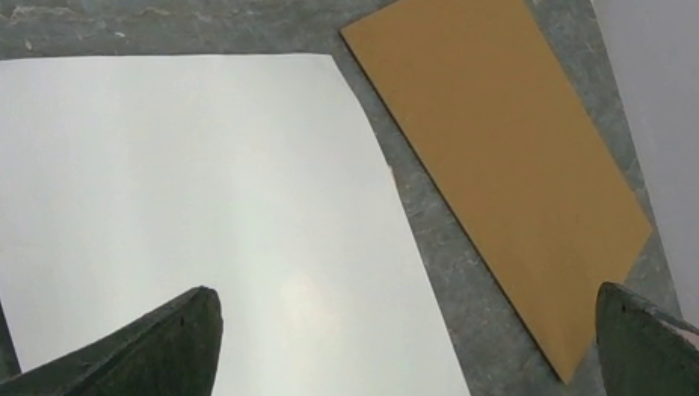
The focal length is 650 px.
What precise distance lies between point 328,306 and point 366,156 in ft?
0.444

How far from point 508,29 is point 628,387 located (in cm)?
68.2

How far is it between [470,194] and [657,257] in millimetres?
356

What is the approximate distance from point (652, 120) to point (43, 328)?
31.37 inches

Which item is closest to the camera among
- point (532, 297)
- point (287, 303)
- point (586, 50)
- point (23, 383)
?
point (23, 383)

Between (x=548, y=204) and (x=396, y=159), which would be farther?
(x=548, y=204)

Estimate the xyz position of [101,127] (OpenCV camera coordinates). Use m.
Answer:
(-0.155, -0.044, 0.431)

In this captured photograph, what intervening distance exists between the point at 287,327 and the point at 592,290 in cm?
39.2

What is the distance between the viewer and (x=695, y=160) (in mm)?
833

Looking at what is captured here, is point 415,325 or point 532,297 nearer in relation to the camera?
point 415,325

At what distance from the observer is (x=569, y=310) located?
669 mm

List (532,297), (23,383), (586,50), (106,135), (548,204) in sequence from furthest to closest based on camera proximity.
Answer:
(586,50) > (548,204) > (532,297) > (106,135) > (23,383)

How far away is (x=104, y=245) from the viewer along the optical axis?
413 millimetres

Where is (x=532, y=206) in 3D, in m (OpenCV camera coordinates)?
(0.195, 0.009, 0.680)

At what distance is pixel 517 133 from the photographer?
700 mm

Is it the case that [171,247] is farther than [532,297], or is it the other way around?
[532,297]

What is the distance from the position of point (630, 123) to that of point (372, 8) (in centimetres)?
47.3

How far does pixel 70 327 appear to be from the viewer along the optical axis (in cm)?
38.9

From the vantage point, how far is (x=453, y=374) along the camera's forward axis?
54.9 cm

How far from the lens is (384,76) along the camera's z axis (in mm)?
602

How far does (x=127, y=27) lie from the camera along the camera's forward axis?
468 millimetres

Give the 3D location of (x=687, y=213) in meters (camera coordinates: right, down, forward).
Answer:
(0.458, 0.021, 0.841)

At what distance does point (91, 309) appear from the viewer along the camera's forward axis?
15.69 inches
